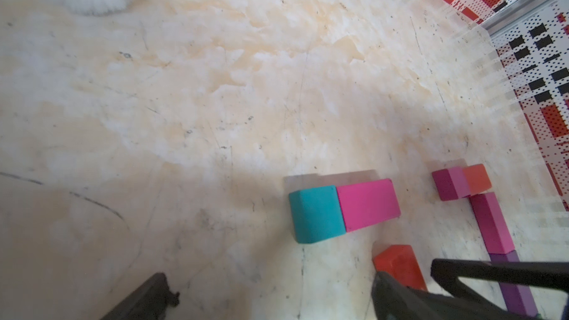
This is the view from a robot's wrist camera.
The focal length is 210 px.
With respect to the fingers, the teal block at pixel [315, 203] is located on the right.
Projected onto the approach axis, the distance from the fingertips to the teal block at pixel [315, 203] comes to 44 millimetres.
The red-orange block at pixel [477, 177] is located 278 millimetres from the end effector's fingertips.
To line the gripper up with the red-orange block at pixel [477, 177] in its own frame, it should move 235 millimetres right and 34 millimetres down.
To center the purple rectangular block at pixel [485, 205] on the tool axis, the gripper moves 241 millimetres right and 58 millimetres down.
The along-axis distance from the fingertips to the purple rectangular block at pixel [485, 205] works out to 128 millimetres.
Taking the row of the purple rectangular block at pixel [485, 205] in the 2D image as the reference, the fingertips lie below it.
